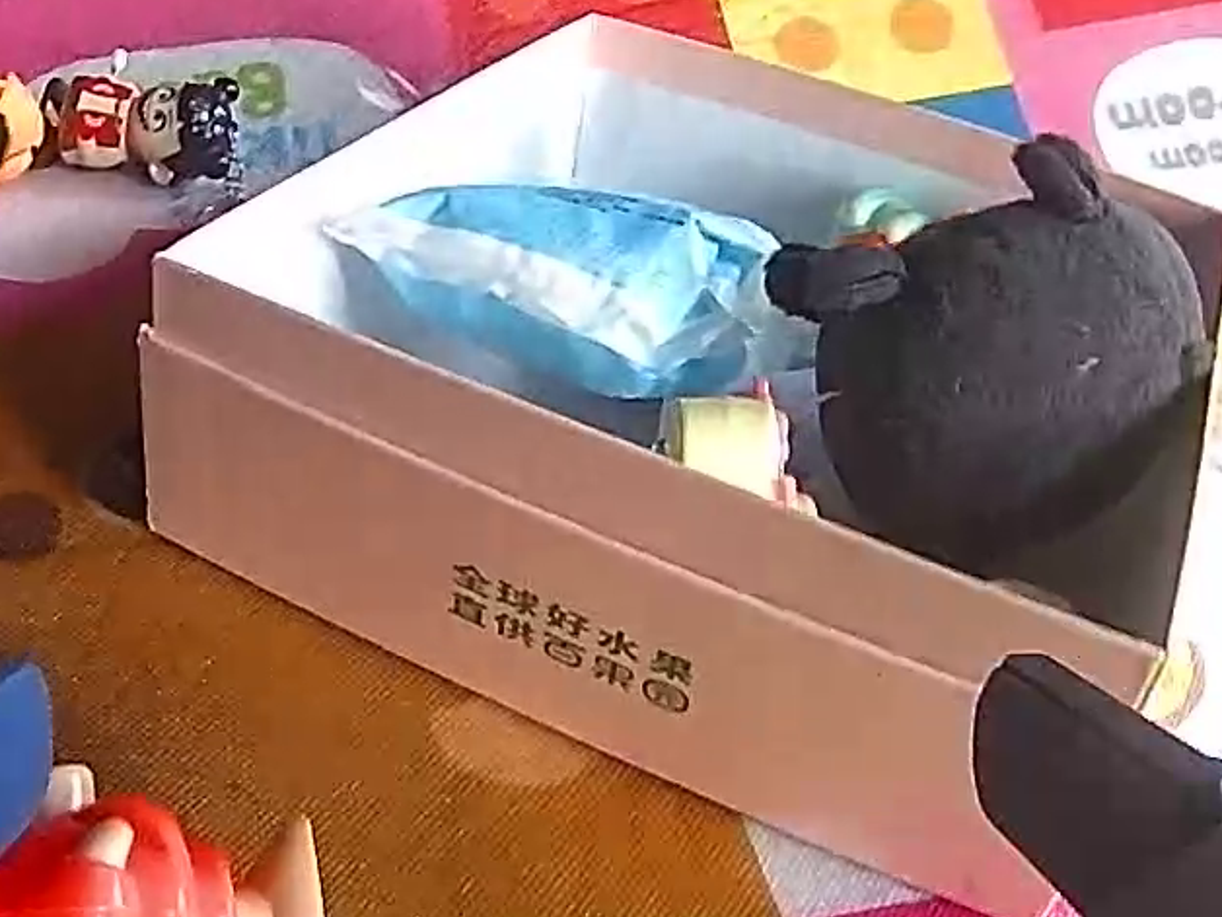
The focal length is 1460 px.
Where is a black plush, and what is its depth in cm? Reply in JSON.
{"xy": [1012, 363], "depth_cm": 26.7}
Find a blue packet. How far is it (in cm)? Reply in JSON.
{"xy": [602, 293], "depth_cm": 30.4}
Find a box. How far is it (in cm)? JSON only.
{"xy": [754, 653], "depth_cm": 23.6}
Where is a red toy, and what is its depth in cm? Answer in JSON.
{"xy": [125, 916], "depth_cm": 17.7}
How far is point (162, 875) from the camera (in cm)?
18.4
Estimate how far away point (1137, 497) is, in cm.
27.1
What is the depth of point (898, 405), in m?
0.271
